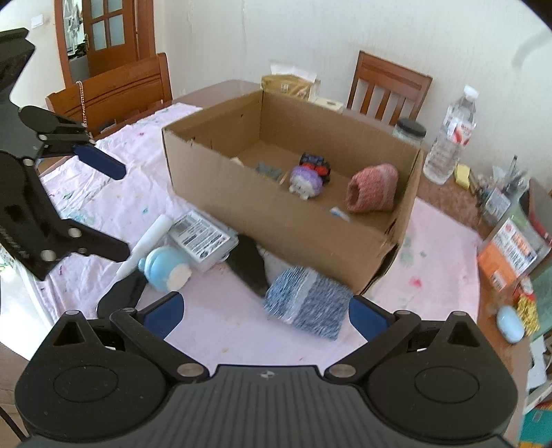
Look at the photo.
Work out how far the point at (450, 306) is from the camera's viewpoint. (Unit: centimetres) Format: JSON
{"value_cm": 26.0}
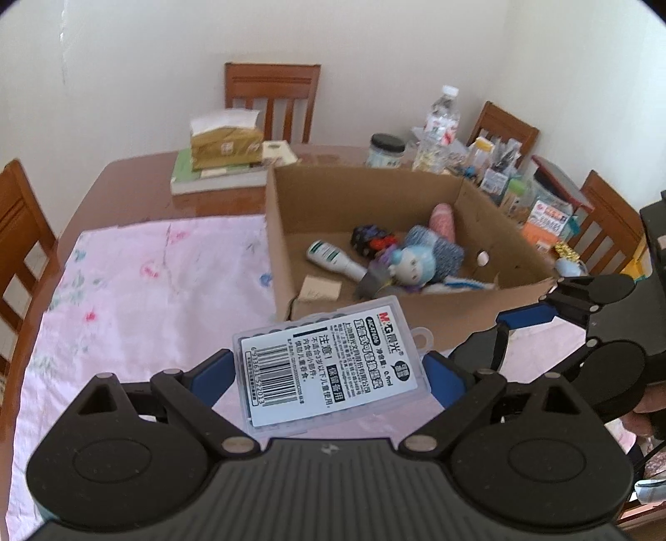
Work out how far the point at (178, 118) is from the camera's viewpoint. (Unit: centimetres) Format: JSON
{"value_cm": 106.7}
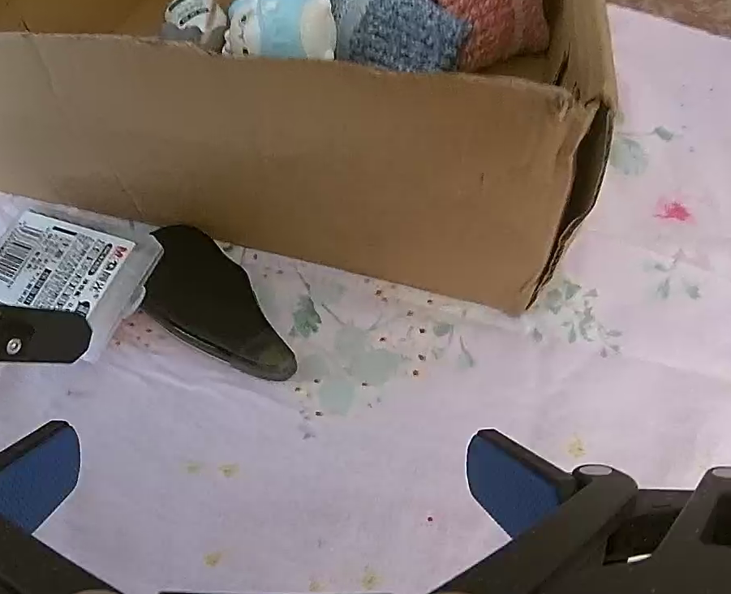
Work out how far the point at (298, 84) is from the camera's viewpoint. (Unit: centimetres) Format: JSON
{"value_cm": 15.7}
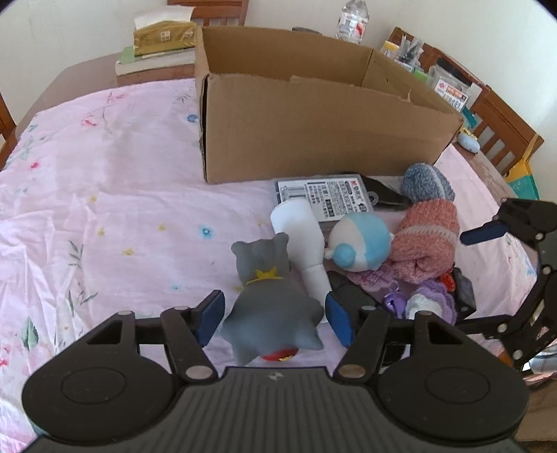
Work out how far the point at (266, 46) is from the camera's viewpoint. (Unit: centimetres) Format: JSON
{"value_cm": 30.3}
